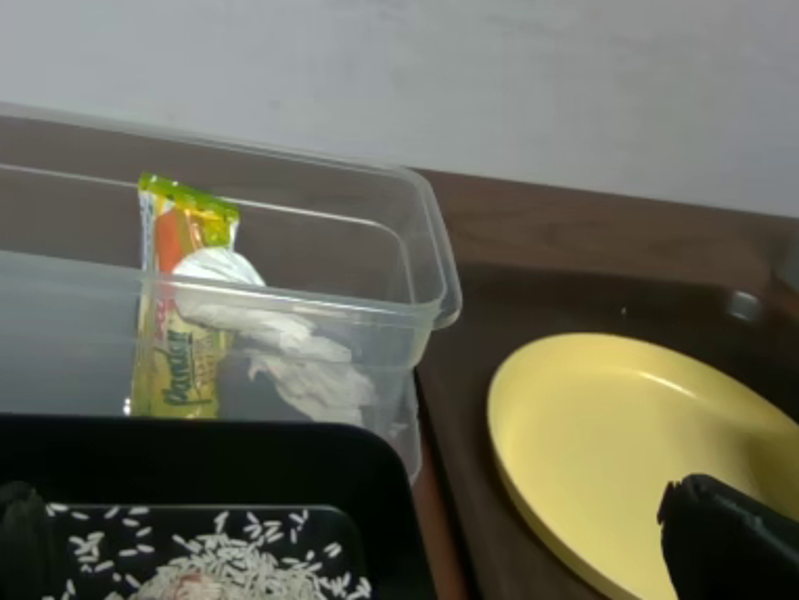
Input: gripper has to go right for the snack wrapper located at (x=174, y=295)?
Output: no
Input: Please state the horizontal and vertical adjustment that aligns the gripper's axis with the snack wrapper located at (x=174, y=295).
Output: 0.064m to the left, then 0.043m down.
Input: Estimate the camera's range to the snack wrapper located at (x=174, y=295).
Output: 0.246m.
